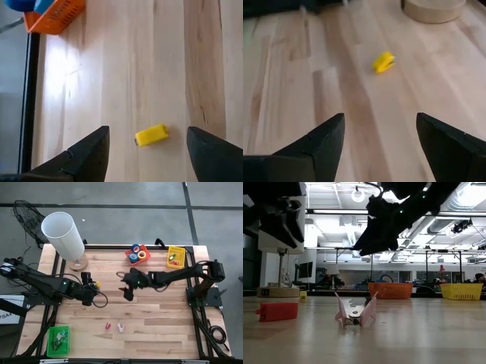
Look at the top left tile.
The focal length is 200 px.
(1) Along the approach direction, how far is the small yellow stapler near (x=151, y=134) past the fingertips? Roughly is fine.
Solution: Roughly 0.11 metres
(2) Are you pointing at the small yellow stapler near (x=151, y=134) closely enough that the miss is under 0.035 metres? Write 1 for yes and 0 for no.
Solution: 0
